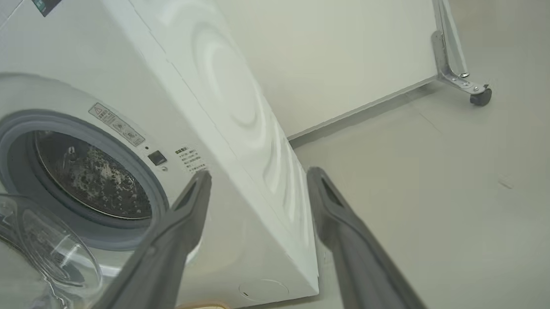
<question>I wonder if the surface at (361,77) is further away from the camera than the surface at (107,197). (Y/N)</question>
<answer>Y</answer>
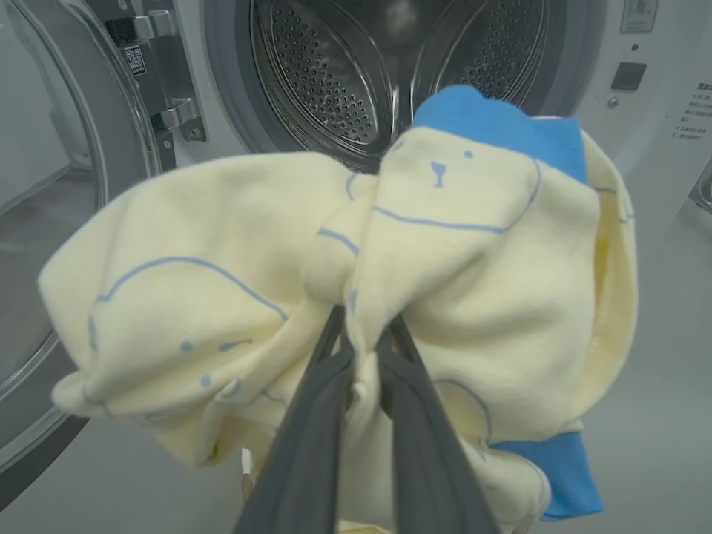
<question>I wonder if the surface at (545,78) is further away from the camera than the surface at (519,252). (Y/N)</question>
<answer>Y</answer>
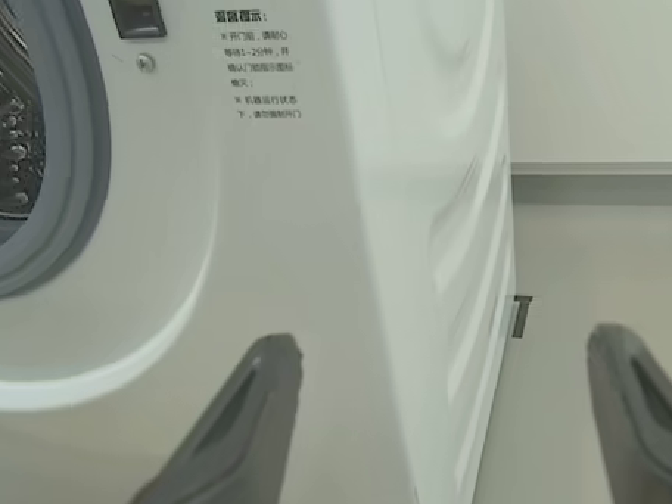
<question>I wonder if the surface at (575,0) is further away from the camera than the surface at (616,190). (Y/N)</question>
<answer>N</answer>
